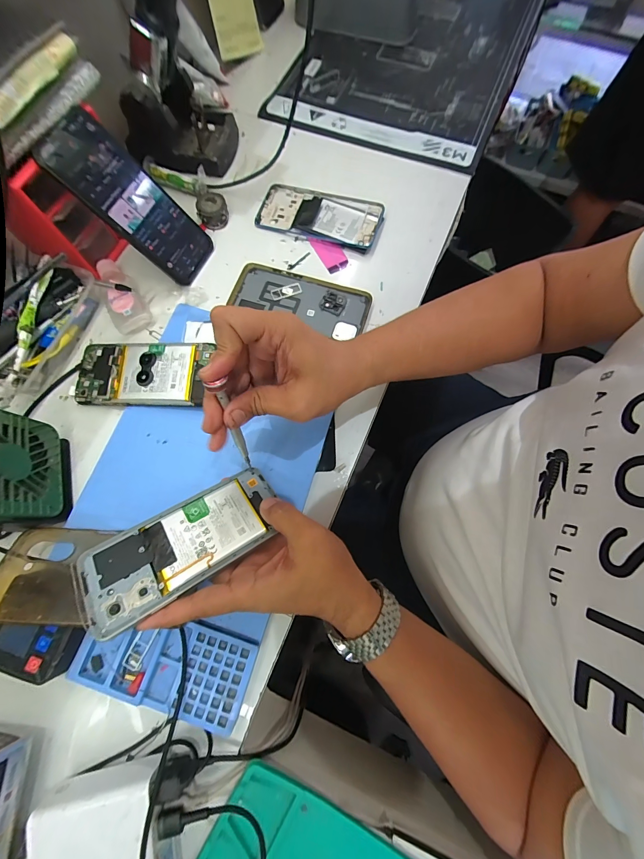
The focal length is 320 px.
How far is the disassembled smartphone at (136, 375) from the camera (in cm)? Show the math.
Edge pixels: (75, 383), (203, 384)
True size parallel to the image plane ≈ 14.2 cm
Apparent size = sqrt((203 - 75)^2 + (384 - 383)^2) = 128 px
Distance = focal length * true size / apparent size = 320 * 14.2 / 128 = 35.5 cm
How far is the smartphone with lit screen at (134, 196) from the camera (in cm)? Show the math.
Edge pixels: (52, 129), (204, 265)
True size parallel to the image plane ≈ 23.3 cm
Apparent size = sqrt((204 - 52)^2 + (265 - 129)^2) = 204 px
Distance = focal length * true size / apparent size = 320 * 23.3 / 204 = 36.5 cm
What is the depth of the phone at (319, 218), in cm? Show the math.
Edge pixels: (262, 202), (378, 230)
True size parallel to the image plane ≈ 16.0 cm
Apparent size = sqrt((378 - 262)^2 + (230 - 202)^2) = 119 px
Distance = focal length * true size / apparent size = 320 * 16.0 / 119 = 43.0 cm
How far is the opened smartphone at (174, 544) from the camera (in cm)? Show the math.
Edge pixels: (80, 599), (273, 493)
True size parallel to the image plane ≈ 18.9 cm
Apparent size = sqrt((273 - 80)^2 + (599 - 493)^2) = 220 px
Distance = focal length * true size / apparent size = 320 * 18.9 / 220 = 27.5 cm
